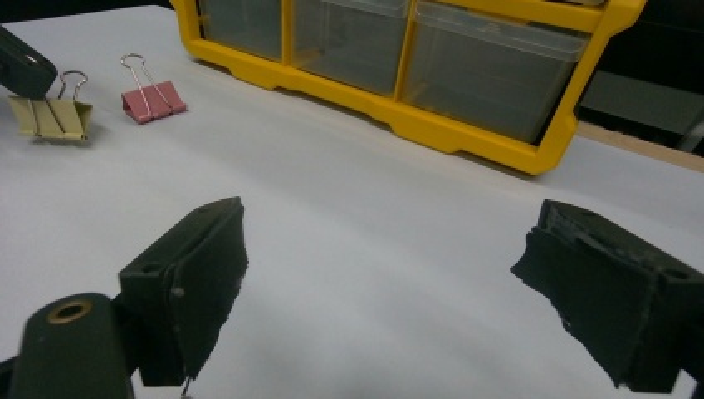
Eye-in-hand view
Q1. Give me the depth of the surface at (254,130). I need it in centimeters. Number only.
A1. 30.1

Q2. Depth comparison between the surface at (150,328) and the surface at (490,275): which is farther?
A2. surface at (490,275)

Q3. Along the optical axis, what's the offset from the surface at (145,230) to the surface at (175,37), in centimeters? Number only.
A3. 26.2

Q4. dist the surface at (175,37) to the surface at (145,230), in centimeters? Number only.
A4. 36.4

